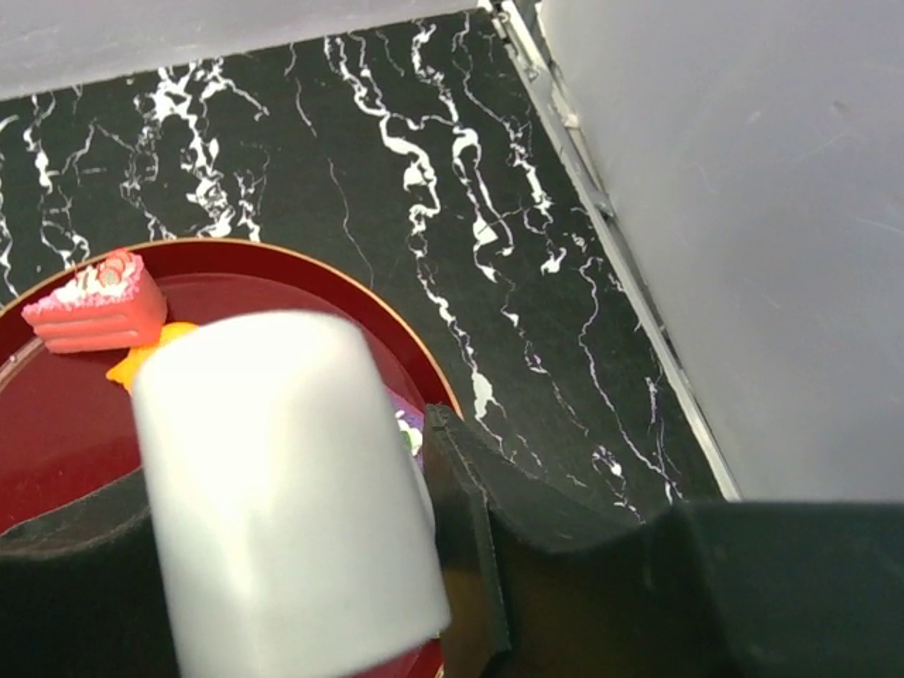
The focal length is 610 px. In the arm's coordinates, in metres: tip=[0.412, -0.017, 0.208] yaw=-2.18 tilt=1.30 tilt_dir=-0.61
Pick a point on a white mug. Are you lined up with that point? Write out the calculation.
White mug: pixel (287, 497)
Where the gripper would land if lowered vertically: (337, 417)
Gap right in the image ≈ -0.005 m
Gap up in the image ≈ -0.030 m
Image right, in the arm's axes = (cos(yaw), sin(yaw)) = (cos(-2.18), sin(-2.18)) = (-0.572, -0.820)
Image up, in the arm's axes = (-sin(yaw), cos(yaw)) = (0.820, -0.572)
Move = gap right × image right + gap up × image up = -0.005 × (-0.572, -0.820) + (-0.030) × (0.820, -0.572) = (-0.022, 0.021) m
New position = tip + move = (0.412, -0.017) + (-0.022, 0.021) = (0.390, 0.004) m
Length of the move = √((-0.022)² + 0.021²) = 0.030 m
Lined up (within 0.02 m)? 0.030 ≥ 0.02, so no
